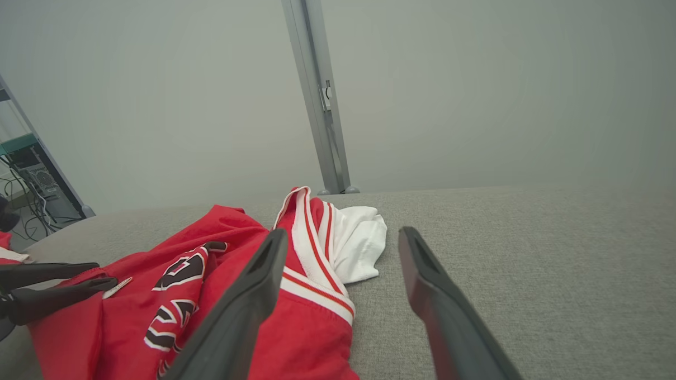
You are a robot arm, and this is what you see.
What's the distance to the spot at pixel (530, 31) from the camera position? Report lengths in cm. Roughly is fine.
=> Depth: 48cm.
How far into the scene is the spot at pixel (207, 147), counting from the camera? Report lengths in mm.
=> That's 742mm.
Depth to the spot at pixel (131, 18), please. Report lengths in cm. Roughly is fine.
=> 62cm, roughly.
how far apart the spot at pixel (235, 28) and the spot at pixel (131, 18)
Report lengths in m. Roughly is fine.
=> roughly 0.25m
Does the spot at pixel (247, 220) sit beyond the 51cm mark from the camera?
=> Nope
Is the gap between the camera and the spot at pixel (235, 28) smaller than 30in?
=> Yep
